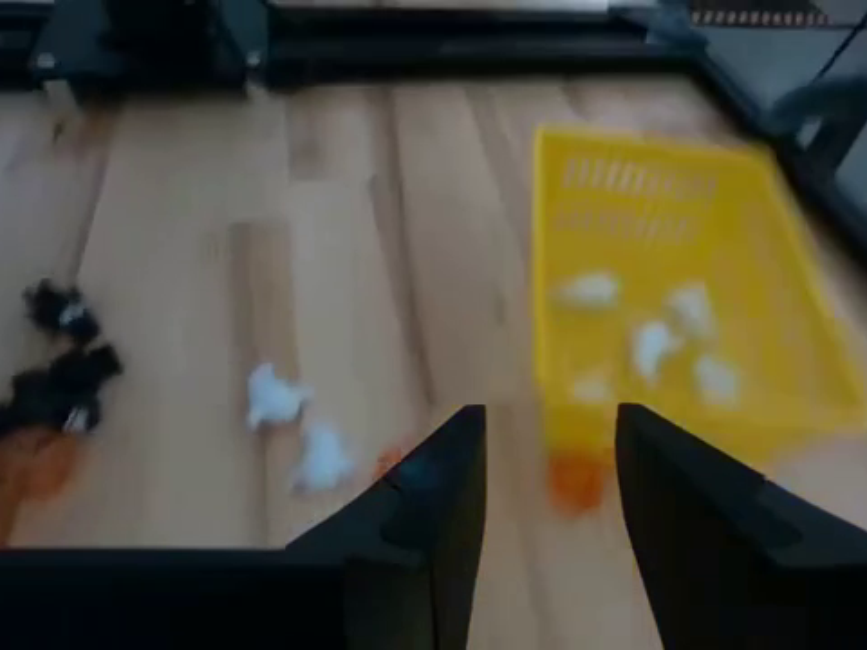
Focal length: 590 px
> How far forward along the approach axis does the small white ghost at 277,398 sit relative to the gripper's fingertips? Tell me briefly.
Estimated 102mm.
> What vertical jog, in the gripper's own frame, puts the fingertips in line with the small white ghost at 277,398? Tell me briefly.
It's 48mm down.
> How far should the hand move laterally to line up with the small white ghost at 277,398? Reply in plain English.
94mm left to line up with the small white ghost at 277,398.
